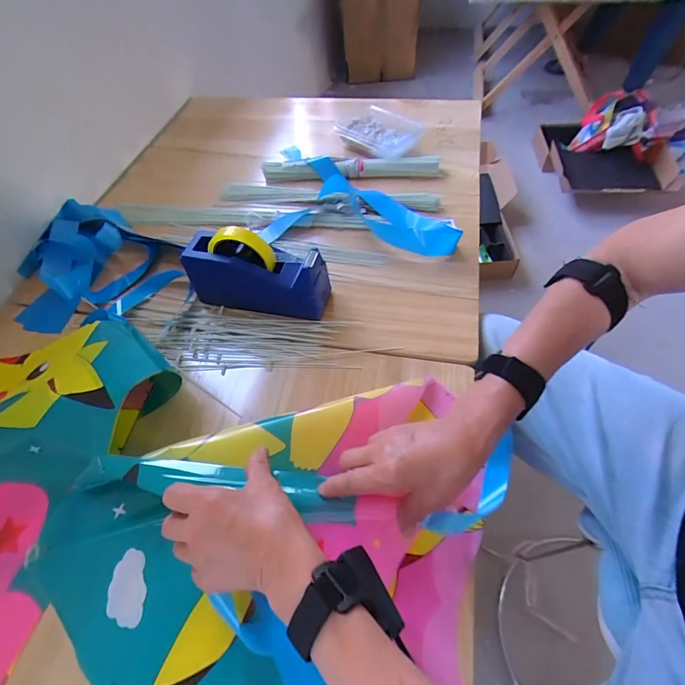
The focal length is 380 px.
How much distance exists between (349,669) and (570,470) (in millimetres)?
363

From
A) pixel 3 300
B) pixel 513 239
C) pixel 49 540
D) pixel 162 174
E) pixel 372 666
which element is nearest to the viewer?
pixel 372 666

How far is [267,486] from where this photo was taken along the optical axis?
1.126ft

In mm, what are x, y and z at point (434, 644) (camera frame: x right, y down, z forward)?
(83, 273, 344)

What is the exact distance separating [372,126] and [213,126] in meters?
0.371

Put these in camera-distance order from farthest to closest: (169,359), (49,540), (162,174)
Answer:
(162,174), (169,359), (49,540)

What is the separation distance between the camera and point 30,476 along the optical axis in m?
0.453

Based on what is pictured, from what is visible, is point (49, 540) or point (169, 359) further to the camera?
point (169, 359)

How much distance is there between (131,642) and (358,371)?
0.372 metres

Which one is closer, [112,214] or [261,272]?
[261,272]

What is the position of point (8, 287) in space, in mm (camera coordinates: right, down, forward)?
(-578, -95, 657)

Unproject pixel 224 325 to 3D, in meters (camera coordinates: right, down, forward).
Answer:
(-0.179, -0.027, 0.578)

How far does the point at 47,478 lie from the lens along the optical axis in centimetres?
44.9

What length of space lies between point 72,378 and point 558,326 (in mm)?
538

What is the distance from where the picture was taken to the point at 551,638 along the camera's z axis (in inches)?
29.39

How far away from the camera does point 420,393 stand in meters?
0.481

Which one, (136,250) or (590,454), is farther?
(136,250)

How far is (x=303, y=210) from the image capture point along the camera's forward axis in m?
0.708

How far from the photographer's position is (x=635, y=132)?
4.165 ft

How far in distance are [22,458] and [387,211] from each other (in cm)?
63.8

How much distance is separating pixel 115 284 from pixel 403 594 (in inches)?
27.31

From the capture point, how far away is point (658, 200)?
1302mm

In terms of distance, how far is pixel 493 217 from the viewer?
4.192ft
